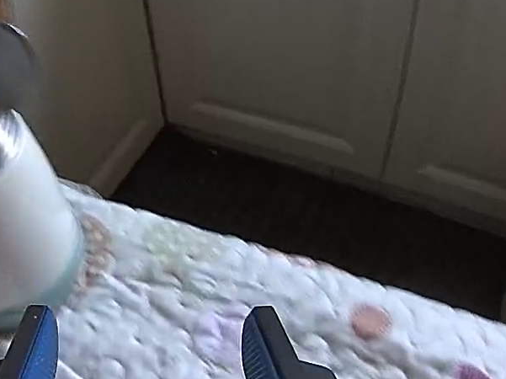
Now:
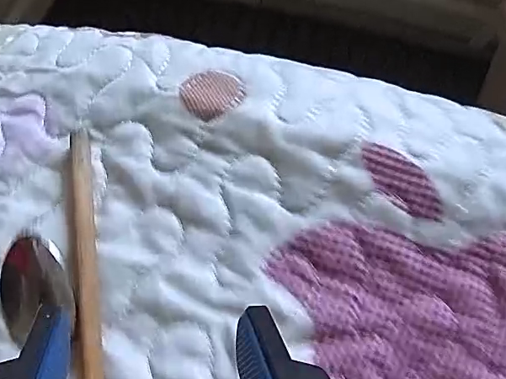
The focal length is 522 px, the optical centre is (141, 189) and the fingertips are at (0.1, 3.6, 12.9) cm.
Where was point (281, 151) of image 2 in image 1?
[412, 366]
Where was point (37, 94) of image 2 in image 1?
[246, 304]
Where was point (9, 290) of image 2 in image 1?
out of view
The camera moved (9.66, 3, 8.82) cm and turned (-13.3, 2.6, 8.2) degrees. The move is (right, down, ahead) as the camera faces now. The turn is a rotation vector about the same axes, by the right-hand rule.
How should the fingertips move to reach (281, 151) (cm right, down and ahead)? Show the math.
In image 1: (412, 366)
Lens distortion: too large to triangulate
Depth by eye ≈ 18.1 cm
Right of the camera ≈ 5.0 cm
Down from the camera ≈ -1.4 cm
Offset = (right, down, depth) - fingertips = (5.0, -1.4, 18.1) - (0.1, 3.6, 12.9) = (4.9, -5.0, 5.2) cm
Would closing now pinch that exact spot? no
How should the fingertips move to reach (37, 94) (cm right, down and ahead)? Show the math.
In image 1: (246, 304)
Lens distortion: small
Corrected for the turn = (246, 304) rotated by (13.3, -2.6, -8.2) degrees = (226, 167)
Shift in x = 226 - 37 = 189 px
Pixels from centre = 226 - 141 = 85 px
Depth = (focal length × move right - pixels from centre × move ahead) / shift = (522 × 9.66 - 85 × 8.82) / 189 = (5042.52 - 749.7) / 189 = 4292.82 / 189 = 22.7 cm
Right of the camera = (x - centre x) × depth / focal length = (37 - 141) × 22.7 / 522 = -4.5 cm
Down from the camera = (y - centre y) × depth / focal length = (94 - 189) × 22.7 / 522 = -4.1 cm
Offset = (right, down, depth) - fingertips = (-4.5, -4.1, 22.7) - (0.1, 3.6, 12.9) = (-4.6, -7.7, 9.8) cm
Would closing now pinch that exact spot? no
